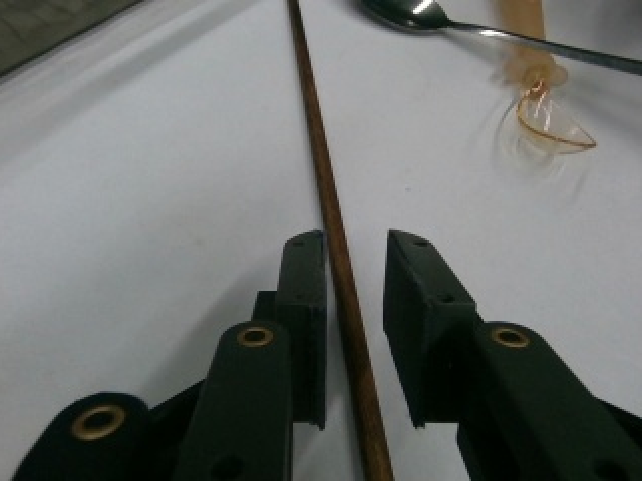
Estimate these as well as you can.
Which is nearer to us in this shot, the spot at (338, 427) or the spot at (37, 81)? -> The spot at (338, 427)
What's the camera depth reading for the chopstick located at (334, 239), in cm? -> 13.8 cm
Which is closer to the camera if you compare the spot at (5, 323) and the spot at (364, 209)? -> The spot at (5, 323)
